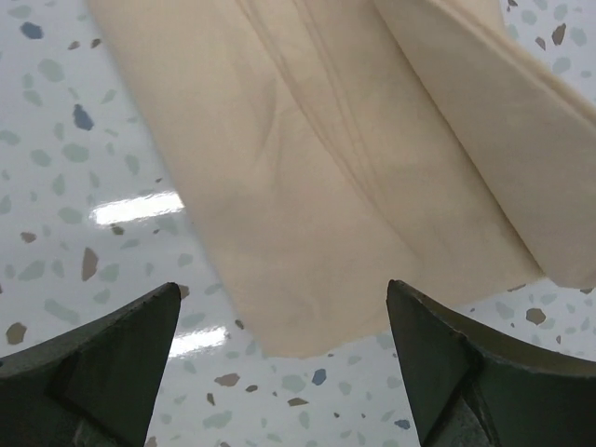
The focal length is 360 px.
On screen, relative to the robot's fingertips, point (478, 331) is lower.
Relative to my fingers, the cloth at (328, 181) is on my right.
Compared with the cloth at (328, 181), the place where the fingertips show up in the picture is lower.
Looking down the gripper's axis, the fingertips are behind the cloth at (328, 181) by 5.2 inches.
